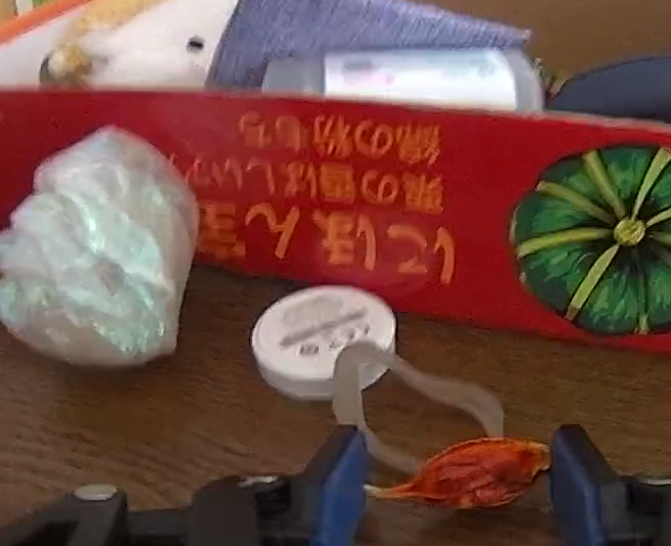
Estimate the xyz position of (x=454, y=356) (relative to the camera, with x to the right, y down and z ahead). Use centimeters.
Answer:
(3.4, 2.4, 21.3)

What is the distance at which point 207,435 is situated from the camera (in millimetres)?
199

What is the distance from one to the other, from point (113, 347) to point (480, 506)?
4.05 inches

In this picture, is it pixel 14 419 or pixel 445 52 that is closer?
pixel 14 419

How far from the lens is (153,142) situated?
0.229 meters

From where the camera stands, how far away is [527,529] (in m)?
0.161

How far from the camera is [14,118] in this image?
25.1 cm

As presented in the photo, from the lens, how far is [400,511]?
171 mm

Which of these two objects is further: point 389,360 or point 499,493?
point 389,360

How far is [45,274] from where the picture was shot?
0.194m

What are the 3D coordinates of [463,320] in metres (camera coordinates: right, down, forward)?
(0.038, 0.014, 0.224)

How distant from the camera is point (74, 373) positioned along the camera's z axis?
0.225m

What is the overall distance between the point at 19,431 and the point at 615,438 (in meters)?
0.166

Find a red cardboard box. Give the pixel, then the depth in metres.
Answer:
[354,223], 0.218 metres

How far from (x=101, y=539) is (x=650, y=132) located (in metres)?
0.146

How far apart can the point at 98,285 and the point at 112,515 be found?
112 mm

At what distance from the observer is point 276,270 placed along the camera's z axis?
0.242 metres

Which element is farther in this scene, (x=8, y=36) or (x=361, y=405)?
(x=8, y=36)
